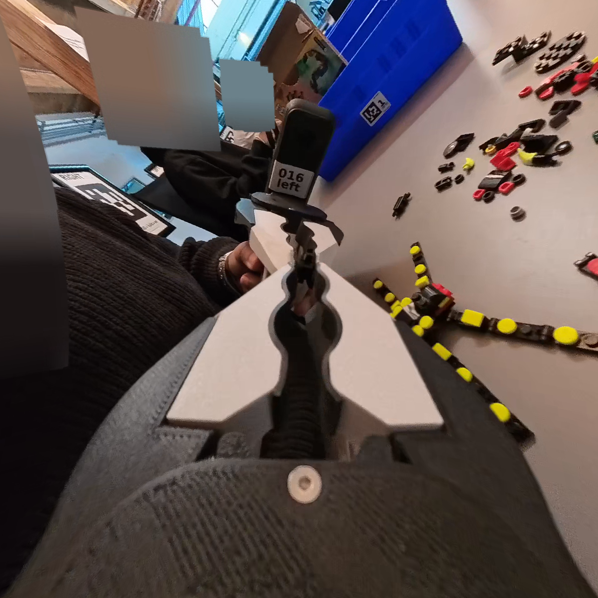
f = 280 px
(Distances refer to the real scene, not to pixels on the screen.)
Could you work out the distance between the spot at pixel x=583, y=192 and the spot at pixel x=135, y=206?
=> I get 103.8 centimeters.
Could you work out the distance between the spot at pixel x=424, y=161 and the spot at pixel x=443, y=86?
=> I get 14.5 centimeters.
Could you work out the distance between the spot at pixel x=312, y=156 and the spot at pixel x=441, y=188?
=> I get 12.2 centimeters.
